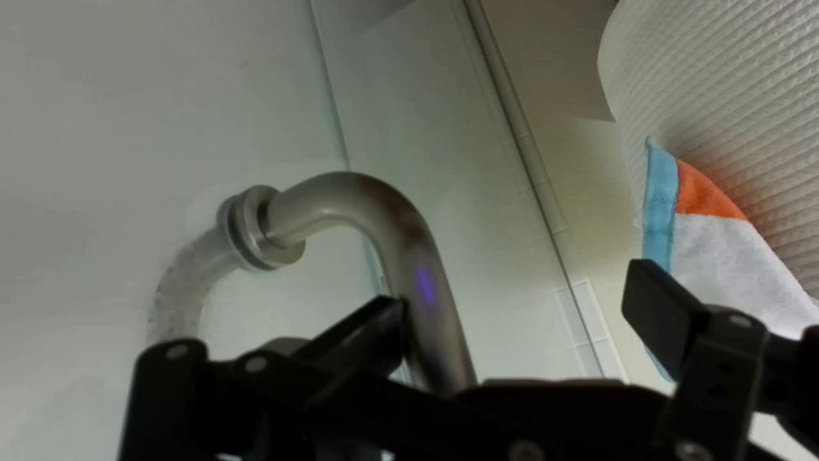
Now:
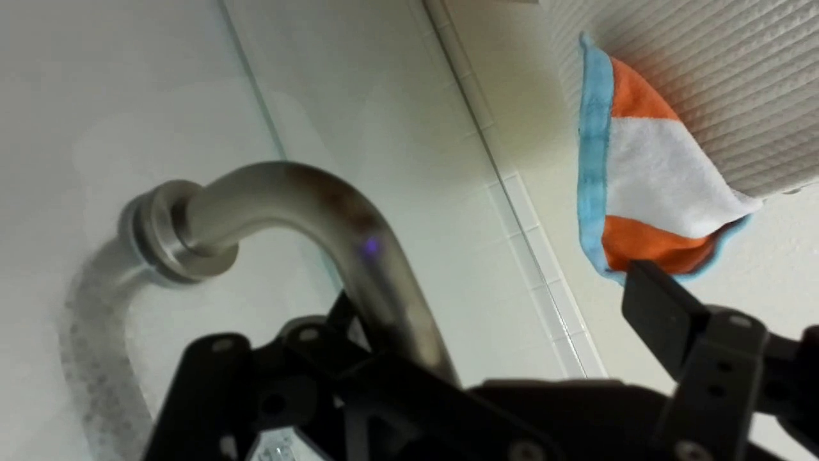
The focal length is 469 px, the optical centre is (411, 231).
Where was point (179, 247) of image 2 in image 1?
[260, 237]
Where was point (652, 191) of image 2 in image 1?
[719, 290]
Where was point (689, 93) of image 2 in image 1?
[759, 197]
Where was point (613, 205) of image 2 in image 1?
hidden
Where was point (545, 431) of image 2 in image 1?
on the gripper
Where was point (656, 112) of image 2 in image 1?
[722, 211]
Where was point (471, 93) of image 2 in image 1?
[546, 199]
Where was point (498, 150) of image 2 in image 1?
[569, 255]
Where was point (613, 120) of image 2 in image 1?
[677, 216]
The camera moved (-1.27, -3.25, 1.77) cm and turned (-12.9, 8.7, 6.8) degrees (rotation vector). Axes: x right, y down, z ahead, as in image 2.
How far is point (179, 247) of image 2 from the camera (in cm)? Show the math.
Match in image 1: (260, 237)
Lens distortion: small
With the camera's turn undone = (260, 237) rotated by (12.9, -8.7, -6.8) degrees = (168, 151)
Disparity in y = 151 - 247 = -96 px
Pixels from centre = 151 - 231 = -80 px
Depth = (focal length * move down - pixels from centre * move ahead) / disparity = (469 * (-3.25) - (-80) * 1.77) / (-96) = (-1524.25 - (-141.6)) / (-96) = -1382.65 / (-96) = 14.4 cm
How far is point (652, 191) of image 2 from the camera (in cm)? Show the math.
Match in image 1: (719, 290)
Lens distortion: small
With the camera's turn undone = (719, 290) rotated by (12.9, -8.7, -6.8) degrees = (625, 153)
Disparity in y = 153 - 191 = -38 px
Pixels from centre = 153 - 231 = -78 px
Depth = (focal length * move down - pixels from centre * move ahead) / disparity = (469 * (-3.25) - (-78) * 1.77) / (-38) = (-1524.25 - (-138.06)) / (-38) = -1386.19 / (-38) = 36.5 cm
